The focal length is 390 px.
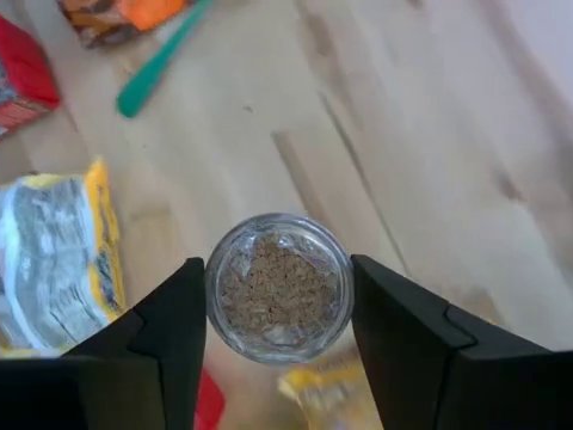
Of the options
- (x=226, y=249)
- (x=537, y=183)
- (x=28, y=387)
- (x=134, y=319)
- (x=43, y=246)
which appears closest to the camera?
(x=28, y=387)

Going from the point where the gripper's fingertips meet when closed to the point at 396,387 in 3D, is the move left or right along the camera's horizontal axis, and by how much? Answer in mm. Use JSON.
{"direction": "right", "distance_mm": 24}

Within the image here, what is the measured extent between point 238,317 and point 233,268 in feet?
0.038

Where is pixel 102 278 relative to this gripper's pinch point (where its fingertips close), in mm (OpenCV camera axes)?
(-125, 25, 143)

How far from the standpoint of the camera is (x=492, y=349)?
6.4 centimetres

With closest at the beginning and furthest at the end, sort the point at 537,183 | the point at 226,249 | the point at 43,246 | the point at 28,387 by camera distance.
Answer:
the point at 28,387 → the point at 226,249 → the point at 43,246 → the point at 537,183

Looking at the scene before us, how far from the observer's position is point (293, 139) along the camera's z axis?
276 mm

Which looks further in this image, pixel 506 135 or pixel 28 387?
pixel 506 135

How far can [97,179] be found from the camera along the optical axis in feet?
0.820

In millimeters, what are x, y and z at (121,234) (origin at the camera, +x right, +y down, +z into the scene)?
(-124, 15, 281)

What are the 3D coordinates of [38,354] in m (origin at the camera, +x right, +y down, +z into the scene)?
(-0.177, 0.099, 0.260)

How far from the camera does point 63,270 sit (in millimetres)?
240

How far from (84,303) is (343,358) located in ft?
0.581

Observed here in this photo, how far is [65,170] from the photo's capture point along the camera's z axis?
0.932ft

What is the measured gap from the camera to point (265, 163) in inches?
10.91

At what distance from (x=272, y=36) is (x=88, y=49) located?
136 mm

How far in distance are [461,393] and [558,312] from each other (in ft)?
0.825

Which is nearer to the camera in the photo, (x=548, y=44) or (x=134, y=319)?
(x=134, y=319)

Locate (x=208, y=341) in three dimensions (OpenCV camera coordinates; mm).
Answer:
(-57, 91, 278)

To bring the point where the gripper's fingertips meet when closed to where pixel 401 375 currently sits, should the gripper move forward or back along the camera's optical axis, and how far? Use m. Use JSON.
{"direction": "back", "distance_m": 0.027}

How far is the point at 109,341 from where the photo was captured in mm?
60

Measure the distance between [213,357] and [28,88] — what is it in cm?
22.7

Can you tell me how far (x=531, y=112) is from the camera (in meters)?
0.269

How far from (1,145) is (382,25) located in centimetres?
30.2

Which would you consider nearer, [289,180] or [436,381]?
[436,381]

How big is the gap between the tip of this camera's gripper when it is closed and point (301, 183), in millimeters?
171

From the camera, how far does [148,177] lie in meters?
0.281
